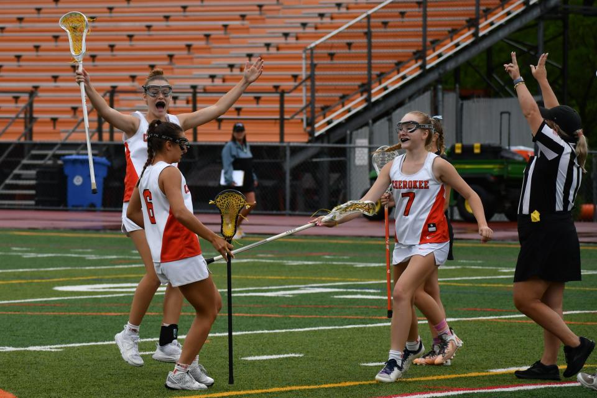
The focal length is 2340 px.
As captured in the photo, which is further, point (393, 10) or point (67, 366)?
point (393, 10)

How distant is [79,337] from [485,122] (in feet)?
148

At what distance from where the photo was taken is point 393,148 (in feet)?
59.8

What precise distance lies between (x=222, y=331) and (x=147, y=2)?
5394 centimetres

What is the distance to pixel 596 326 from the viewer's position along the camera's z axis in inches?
818

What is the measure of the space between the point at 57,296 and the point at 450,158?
24.9 m

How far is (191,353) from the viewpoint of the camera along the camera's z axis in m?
14.7

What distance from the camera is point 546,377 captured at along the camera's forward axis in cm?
1550

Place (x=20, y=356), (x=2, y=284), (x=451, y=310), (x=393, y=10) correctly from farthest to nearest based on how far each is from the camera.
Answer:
1. (x=393, y=10)
2. (x=2, y=284)
3. (x=451, y=310)
4. (x=20, y=356)

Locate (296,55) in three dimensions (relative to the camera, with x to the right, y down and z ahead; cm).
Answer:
(-6, -391, 6381)

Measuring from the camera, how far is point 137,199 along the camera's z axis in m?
15.7

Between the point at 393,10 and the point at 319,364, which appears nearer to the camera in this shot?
the point at 319,364

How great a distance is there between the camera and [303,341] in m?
19.0

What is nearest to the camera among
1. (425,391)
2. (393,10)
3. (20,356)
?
(425,391)

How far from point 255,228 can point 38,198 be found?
13030mm

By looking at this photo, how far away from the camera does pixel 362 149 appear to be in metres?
54.7

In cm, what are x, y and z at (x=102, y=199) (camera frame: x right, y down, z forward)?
(-492, 1, 5881)

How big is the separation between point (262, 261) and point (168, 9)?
38.7 meters

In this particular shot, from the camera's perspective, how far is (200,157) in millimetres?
58094

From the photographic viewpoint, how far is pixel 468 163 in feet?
163

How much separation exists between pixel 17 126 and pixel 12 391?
49286 mm

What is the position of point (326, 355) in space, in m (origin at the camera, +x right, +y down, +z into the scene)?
(0.21, 1.18, 17.61)

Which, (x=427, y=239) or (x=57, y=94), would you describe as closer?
(x=427, y=239)
